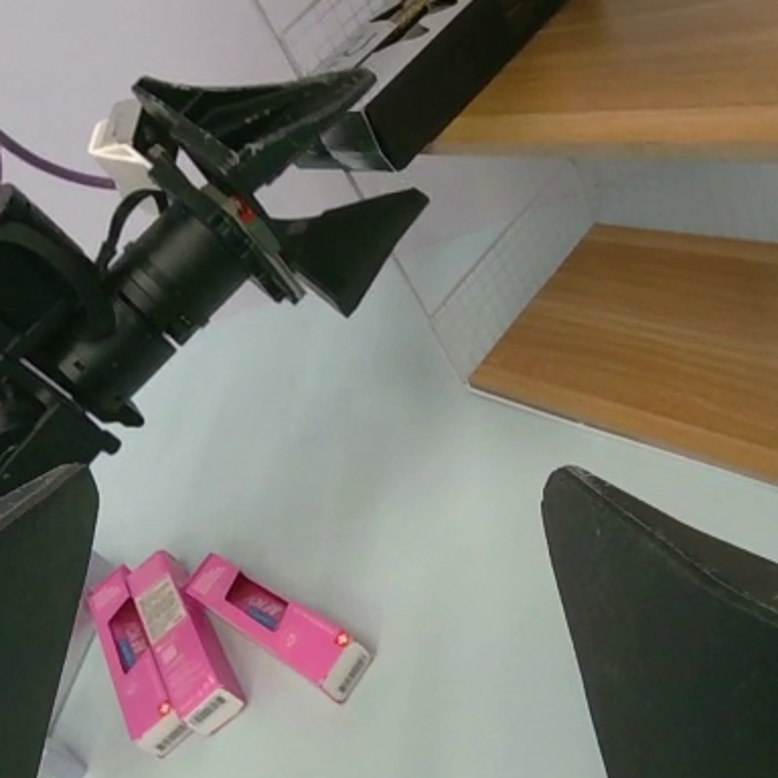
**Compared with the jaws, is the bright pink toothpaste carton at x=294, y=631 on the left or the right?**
With respect to the fingers, the bright pink toothpaste carton at x=294, y=631 is located on the left.

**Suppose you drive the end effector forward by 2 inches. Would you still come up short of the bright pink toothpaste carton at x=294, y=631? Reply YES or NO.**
YES

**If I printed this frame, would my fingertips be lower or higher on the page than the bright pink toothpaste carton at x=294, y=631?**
The fingertips are higher in the frame.

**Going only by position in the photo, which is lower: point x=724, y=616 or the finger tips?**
Point x=724, y=616 is lower in the photo.

